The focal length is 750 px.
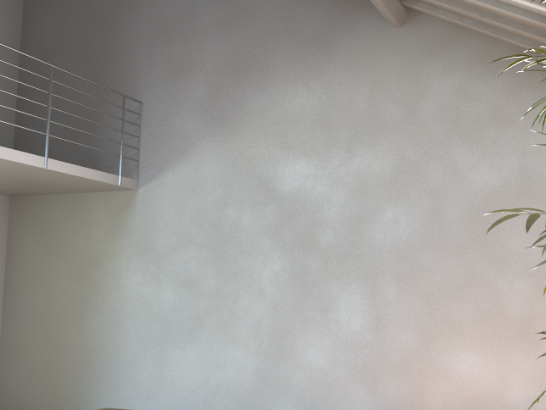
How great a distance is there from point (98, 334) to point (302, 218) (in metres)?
2.86

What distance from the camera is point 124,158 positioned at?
910cm

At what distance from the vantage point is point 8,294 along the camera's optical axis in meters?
9.59

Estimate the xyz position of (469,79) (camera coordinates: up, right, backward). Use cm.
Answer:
(127, 199, -744)

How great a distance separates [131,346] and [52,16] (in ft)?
14.3

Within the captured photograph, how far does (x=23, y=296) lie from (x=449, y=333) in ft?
17.3

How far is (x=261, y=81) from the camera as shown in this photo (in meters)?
8.45

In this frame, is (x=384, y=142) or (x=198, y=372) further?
(x=198, y=372)

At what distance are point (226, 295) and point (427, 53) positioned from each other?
133 inches

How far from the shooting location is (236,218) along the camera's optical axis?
8.37 metres

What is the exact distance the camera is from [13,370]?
9.41 metres

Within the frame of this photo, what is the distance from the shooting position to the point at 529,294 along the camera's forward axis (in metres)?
6.96

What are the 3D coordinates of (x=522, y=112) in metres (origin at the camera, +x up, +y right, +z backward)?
(0.91, 2.45, -7.18)

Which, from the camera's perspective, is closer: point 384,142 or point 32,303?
point 384,142

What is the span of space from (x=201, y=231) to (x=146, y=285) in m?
0.91

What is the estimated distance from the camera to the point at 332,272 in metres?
7.82

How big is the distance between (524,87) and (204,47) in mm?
3712

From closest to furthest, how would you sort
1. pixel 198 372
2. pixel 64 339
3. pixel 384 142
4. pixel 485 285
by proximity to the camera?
pixel 485 285 → pixel 384 142 → pixel 198 372 → pixel 64 339

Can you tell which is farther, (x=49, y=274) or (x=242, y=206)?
(x=49, y=274)

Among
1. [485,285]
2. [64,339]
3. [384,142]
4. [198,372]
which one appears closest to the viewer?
[485,285]

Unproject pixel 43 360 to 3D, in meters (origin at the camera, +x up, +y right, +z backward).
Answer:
(-1.85, -2.72, -9.24)

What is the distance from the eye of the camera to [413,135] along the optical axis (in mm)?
7624

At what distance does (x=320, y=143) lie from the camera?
26.4 ft
